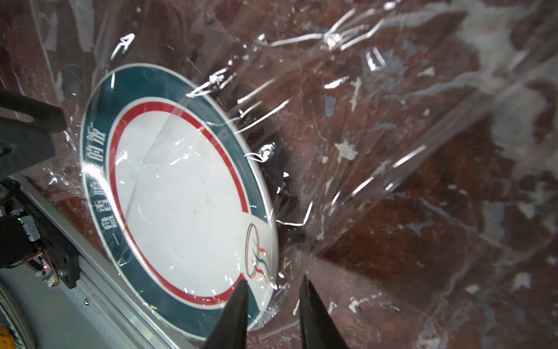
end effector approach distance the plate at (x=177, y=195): 5.6cm
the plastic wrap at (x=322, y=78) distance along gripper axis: 3.6cm
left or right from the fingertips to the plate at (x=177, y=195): left
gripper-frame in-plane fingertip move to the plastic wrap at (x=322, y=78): 2.2cm to the right, 8.5cm up
